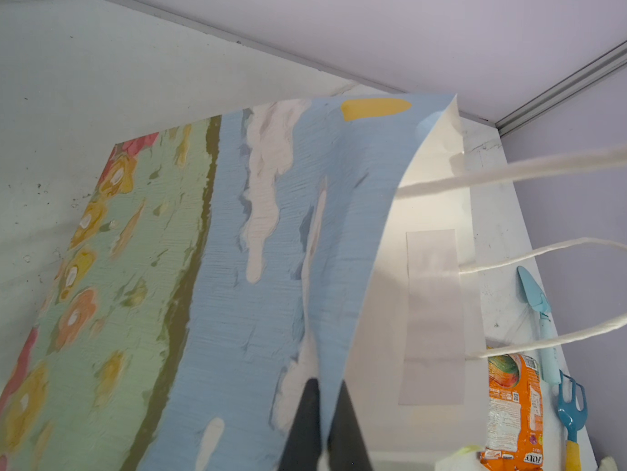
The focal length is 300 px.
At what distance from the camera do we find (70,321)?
202mm

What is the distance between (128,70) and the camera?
0.34 meters

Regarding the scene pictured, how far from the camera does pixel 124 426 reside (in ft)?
0.47

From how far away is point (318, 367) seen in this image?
0.09 m

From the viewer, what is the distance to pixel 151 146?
239 millimetres

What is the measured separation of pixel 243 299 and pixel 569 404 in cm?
68.0

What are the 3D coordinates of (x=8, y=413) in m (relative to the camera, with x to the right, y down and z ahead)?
(-0.192, 0.104, 0.206)

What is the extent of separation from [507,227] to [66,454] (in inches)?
27.90

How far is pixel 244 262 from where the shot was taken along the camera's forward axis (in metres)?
0.14

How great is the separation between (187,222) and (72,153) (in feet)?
0.70

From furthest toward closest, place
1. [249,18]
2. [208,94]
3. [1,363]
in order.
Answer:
[249,18] → [208,94] → [1,363]

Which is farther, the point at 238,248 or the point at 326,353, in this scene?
the point at 238,248

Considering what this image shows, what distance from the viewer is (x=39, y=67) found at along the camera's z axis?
1.007ft

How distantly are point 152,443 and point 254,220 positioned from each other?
0.309 feet

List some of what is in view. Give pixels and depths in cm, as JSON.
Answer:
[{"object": "light blue shovel", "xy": [538, 313], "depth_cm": 57.7}, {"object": "paper bag", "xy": [257, 247], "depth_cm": 14.3}]

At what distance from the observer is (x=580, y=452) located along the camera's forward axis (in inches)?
20.96

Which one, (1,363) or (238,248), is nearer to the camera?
(238,248)

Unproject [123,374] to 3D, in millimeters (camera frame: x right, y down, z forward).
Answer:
(-92, 63, 156)
